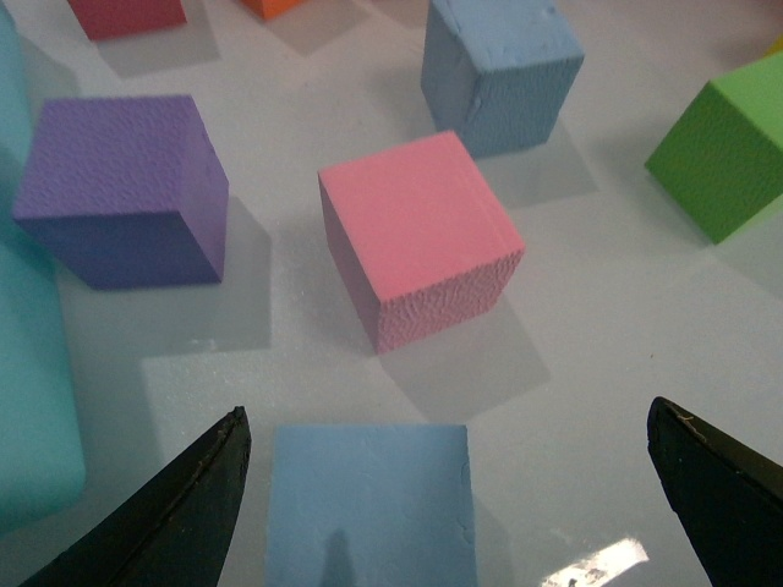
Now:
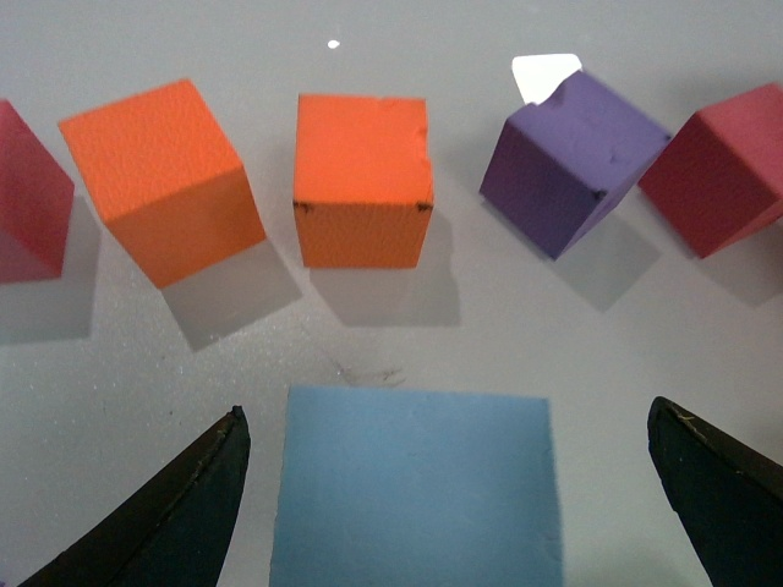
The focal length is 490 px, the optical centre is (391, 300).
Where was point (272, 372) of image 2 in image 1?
[367, 59]
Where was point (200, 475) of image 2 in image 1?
on the gripper
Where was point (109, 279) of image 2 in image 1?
[223, 23]
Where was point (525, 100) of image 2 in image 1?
out of view
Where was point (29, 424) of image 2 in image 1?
[202, 109]
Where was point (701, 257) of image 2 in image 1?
out of view
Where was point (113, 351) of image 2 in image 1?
[245, 62]
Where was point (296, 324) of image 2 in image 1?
[374, 30]
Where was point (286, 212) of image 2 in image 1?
out of view
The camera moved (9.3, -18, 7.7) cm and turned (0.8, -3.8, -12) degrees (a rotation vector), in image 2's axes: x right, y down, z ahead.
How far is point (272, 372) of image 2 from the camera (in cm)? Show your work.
Match in image 1: (367, 59)
Lens distortion: small
Corrected for the turn = (367, 59) rotated by (-0.8, 3.8, 12) degrees = (449, 71)
Disparity in y = 71 - 372 = -301 px
Pixels from centre = 71 - 300 = -229 px
Depth = (focal length × move down - pixels from centre × move ahead) / disparity = (490 × (-18) - (-229) × 7.7) / (-301) = (-8820 - (-1763.3)) / (-301) = -7056.7 / (-301) = 23.4 cm
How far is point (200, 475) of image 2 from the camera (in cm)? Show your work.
Match in image 1: it moves with the camera, so can't triangulate
Depth ≈ 7.9 cm
